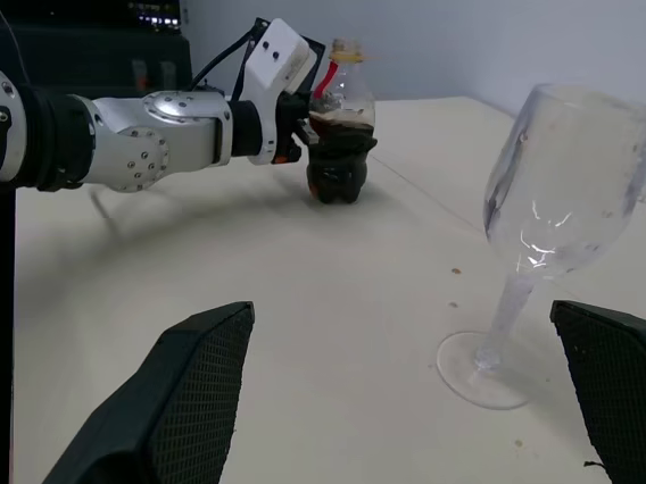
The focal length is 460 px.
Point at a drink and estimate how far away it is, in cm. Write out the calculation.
Position in the image: (340, 127)
Edge pixels: (336, 40), (344, 201)
Size in the image = sqrt((344 - 336)^2 + (201 - 40)^2) = 161 px
Real size: about 14.8 cm
Distance = focal length * real size / size in the image = 460 * 14.8 / 161 = 42.3 cm
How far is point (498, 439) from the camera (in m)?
0.264
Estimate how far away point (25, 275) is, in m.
0.327
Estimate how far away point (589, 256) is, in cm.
20.8
